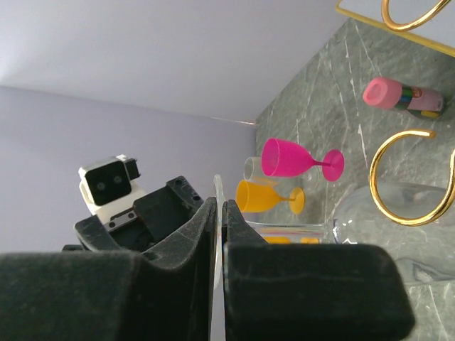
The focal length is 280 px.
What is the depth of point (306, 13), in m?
0.646
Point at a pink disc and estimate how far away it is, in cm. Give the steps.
Position in the image: (332, 172)
Endpoints: (333, 150), (333, 181)
Size in pixels = 181 - 150 = 31 px
Actual size ≈ 7.3 cm
Distance = focal length · actual size / size in pixels = 280 · 7.3 / 31 = 65.9 cm
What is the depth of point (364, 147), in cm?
56.4
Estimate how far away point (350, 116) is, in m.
0.610
